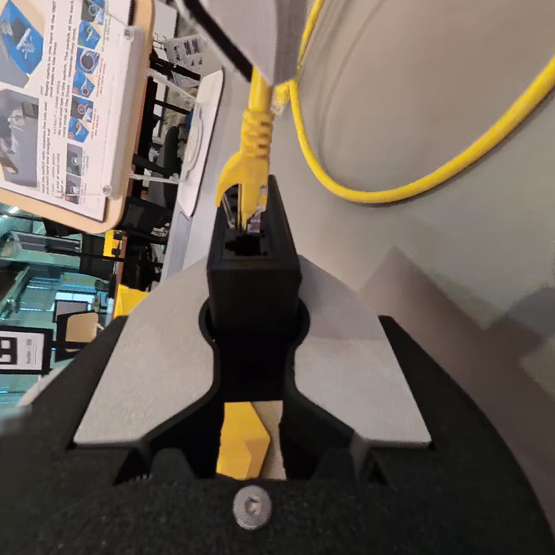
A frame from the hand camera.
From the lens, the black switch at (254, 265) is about 80 mm away.
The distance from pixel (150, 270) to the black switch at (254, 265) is 3160 mm.
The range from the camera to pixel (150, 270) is 2990 mm.
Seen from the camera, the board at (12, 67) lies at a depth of 413 mm.
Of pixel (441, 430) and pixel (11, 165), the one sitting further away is pixel (11, 165).
